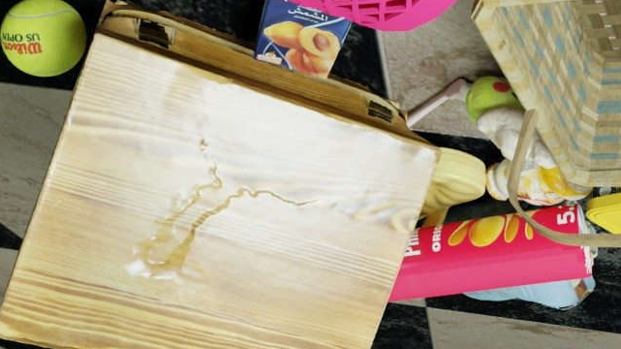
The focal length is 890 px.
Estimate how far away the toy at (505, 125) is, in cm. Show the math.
Opposite edges: (478, 77), (532, 168)
Real size across the view ≈ 8.3 cm
Apparent size = √((532 − 478)² + (168 − 77)²) = 106 px
Distance from the camera = focal length × real size / apparent size = 890 × 8.3 / 106 = 69.7 cm
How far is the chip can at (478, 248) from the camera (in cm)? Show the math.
Opposite edges: (396, 279), (591, 253)
Real size across the view ≈ 18.5 cm
Apparent size = √((591 − 396)² + (279 − 253)²) = 197 px
Distance from the camera = focal length × real size / apparent size = 890 × 18.5 / 197 = 83.6 cm
